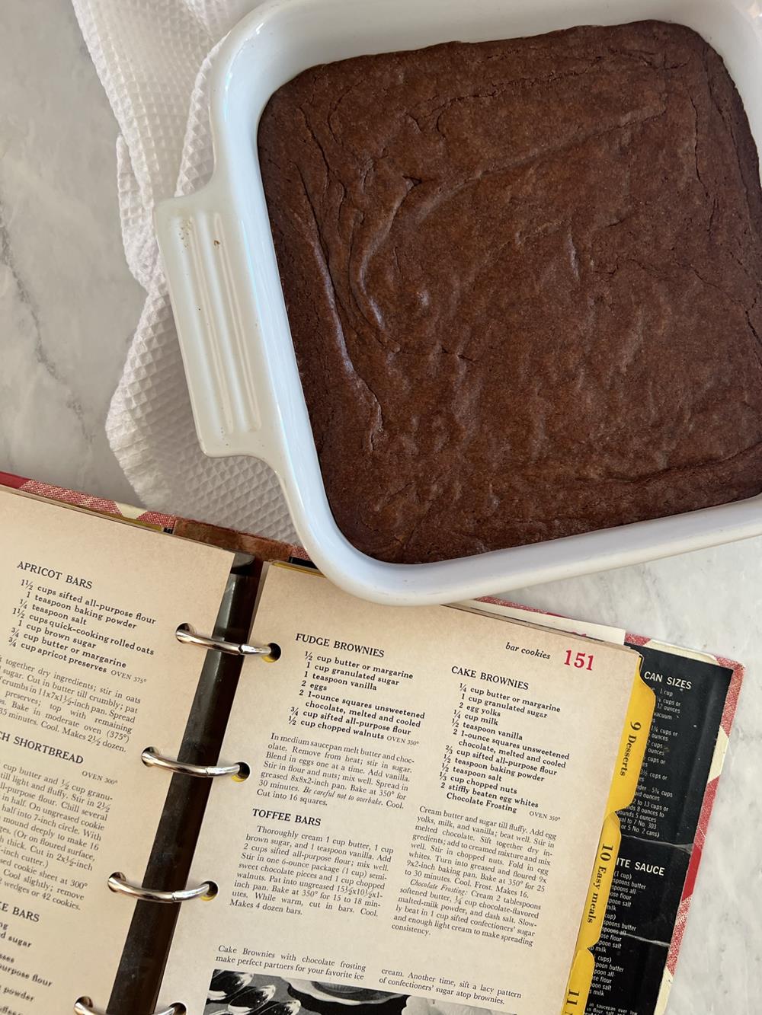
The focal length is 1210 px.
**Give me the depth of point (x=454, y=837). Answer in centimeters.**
54.2 centimeters.

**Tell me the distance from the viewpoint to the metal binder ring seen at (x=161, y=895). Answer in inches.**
20.4 inches.

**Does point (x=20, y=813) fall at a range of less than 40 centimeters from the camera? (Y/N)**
N.

